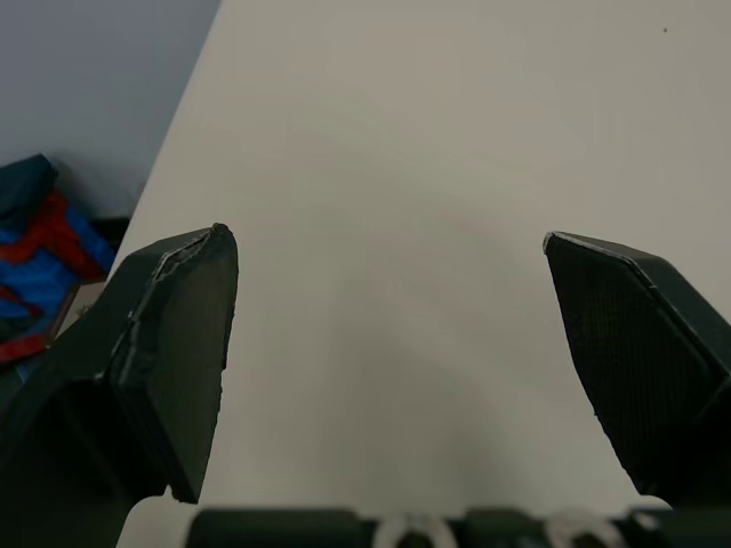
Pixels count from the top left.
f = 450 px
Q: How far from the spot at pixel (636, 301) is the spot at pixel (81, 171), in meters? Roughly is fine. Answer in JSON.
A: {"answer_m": 1.03}
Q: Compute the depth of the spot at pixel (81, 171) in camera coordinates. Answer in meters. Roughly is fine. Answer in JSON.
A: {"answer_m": 0.88}
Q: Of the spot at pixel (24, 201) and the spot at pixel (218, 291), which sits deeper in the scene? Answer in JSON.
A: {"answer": "spot at pixel (24, 201)"}
